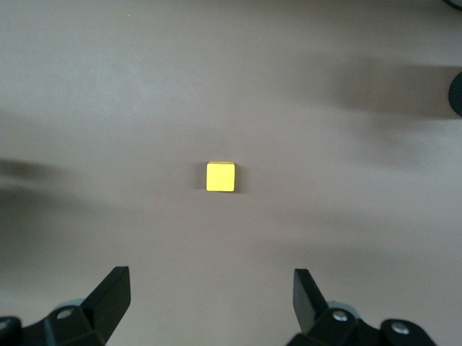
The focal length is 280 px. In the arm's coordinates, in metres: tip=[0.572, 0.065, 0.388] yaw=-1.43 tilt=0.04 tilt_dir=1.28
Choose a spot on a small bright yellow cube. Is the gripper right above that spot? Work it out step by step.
Small bright yellow cube: at (221, 177)
Spot straight below the gripper: (232, 188)
Gap right in the picture ≈ -0.018 m
Gap up in the picture ≈ 0.020 m
Picture right, in the arm's axes = (cos(yaw), sin(yaw)) = (cos(-1.43), sin(-1.43)) = (0.140, -0.990)
Picture up, in the arm's axes = (-sin(yaw), cos(yaw)) = (0.990, 0.140)
Move = gap right * picture right + gap up * picture up = -0.018 * (0.140, -0.990) + 0.020 * (0.990, 0.140) = (0.017, 0.021) m
Goal = tip + move = (0.572, 0.065) + (0.017, 0.021) = (0.589, 0.086) m
Distance to move = sqrt(0.017^2 + 0.021^2) = 0.027 m
Lined up (within 0.02 m)? 0.027 >= 0.02, so no
